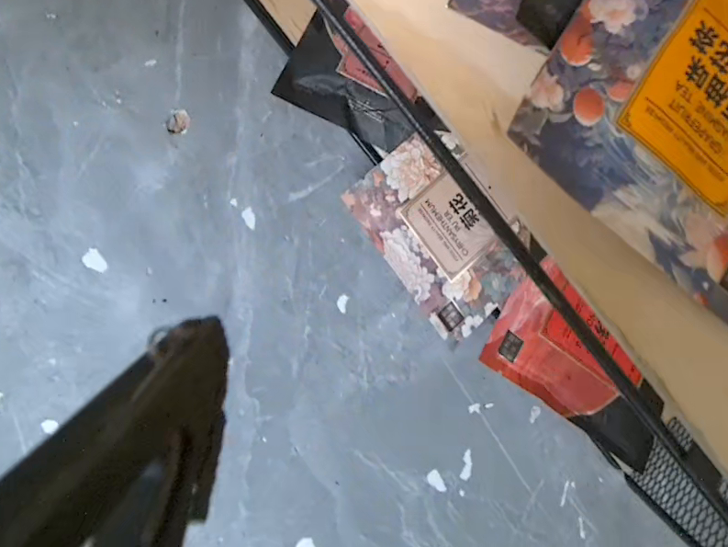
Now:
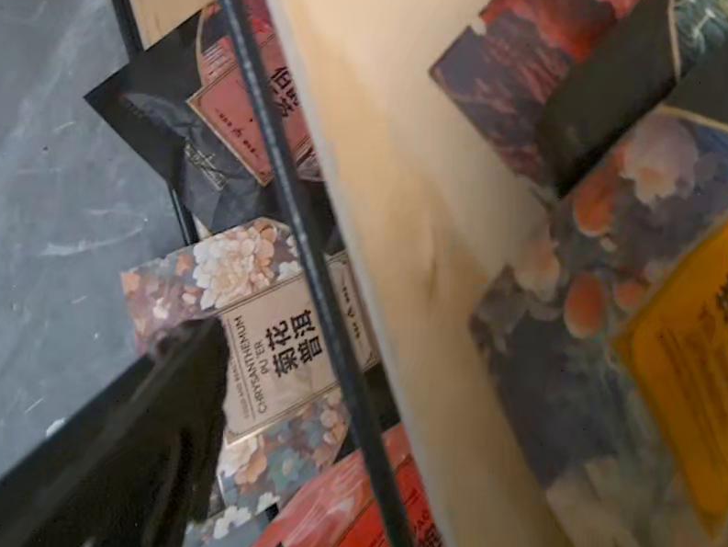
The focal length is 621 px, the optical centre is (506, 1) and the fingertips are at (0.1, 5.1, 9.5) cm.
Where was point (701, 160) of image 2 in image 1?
out of view
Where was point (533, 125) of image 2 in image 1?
[517, 13]
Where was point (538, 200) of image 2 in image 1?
[542, 55]
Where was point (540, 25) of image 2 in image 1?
out of view
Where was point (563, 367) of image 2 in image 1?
[583, 144]
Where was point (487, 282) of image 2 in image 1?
[515, 111]
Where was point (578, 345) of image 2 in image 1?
[590, 129]
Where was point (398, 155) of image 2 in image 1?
[452, 60]
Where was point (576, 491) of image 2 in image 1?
[612, 208]
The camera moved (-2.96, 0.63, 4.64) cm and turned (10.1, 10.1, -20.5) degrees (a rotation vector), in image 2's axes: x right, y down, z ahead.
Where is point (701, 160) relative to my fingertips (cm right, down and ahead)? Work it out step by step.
In image 1: out of view, so can't triangulate
Depth by eye ≈ 10.2 cm
Right of the camera ≈ 3.2 cm
Down from the camera ≈ 2.4 cm
From the fingertips = (right, down, depth) - fingertips = (3.2, 2.4, 10.2) - (0.1, 5.1, 9.5) = (3.1, -2.7, 0.7) cm
Would the fingertips close on that exact spot? no
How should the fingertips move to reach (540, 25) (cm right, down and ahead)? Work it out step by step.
In image 1: out of view, so can't triangulate
Depth by eye ≈ 10.5 cm
Right of the camera = (x - centre x) · depth / focal length = (540 - 506) · 10.5 / 621 = 0.6 cm
Down from the camera = (y - centre y) · depth / focal length = (25 - 1) · 10.5 / 621 = 0.4 cm
From the fingertips = (right, down, depth) - fingertips = (0.6, 0.4, 10.5) - (0.1, 5.1, 9.5) = (0.5, -4.7, 1.0) cm
Would the fingertips close on that exact spot? no
